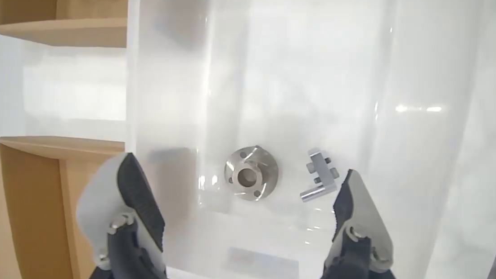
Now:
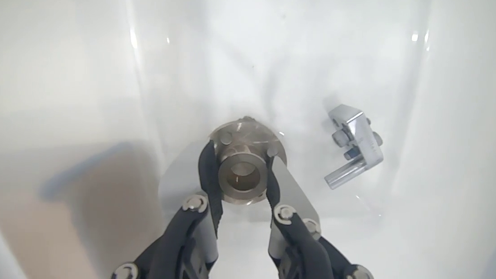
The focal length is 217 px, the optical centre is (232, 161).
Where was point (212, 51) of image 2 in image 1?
[243, 107]
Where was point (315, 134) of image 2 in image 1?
[299, 164]
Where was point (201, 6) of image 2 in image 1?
[240, 84]
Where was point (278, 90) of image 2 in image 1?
[277, 133]
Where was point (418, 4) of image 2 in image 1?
[372, 91]
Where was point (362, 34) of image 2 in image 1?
[331, 107]
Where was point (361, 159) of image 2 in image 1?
[323, 184]
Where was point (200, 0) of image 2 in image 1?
[241, 81]
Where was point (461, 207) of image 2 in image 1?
[425, 248]
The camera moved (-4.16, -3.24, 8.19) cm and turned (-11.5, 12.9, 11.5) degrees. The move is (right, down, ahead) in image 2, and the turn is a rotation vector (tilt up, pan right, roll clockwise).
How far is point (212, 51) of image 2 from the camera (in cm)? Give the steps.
Match in image 1: (243, 107)
Lens distortion: small
Without the rotation = (243, 107) rotated by (11.5, -12.9, -11.5) degrees = (176, 60)
Shift in x = 176 − 212 = -36 px
Pixels from centre = 176 − 232 = -56 px
Depth = (focal length × move right − pixels from centre × move ahead) / shift = (217 × (-4.16) − (-56) × 8.19) / (-36) = (-902.72 − (-458.64)) / (-36) = -444.08 / (-36) = 12.3 cm
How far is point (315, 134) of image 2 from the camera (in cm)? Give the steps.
Match in image 1: (299, 164)
Lens distortion: small
Without the rotation = (299, 164) rotated by (11.5, -12.9, -11.5) degrees = (244, 112)
Shift in x = 244 − 315 = -71 px
Pixels from centre = 244 − 232 = 12 px
Depth = (focal length × move right − pixels from centre × move ahead) / shift = (217 × (-4.16) − 12 × 8.19) / (-71) = (-902.72 − 98.28) / (-71) = -1001 / (-71) = 14.1 cm
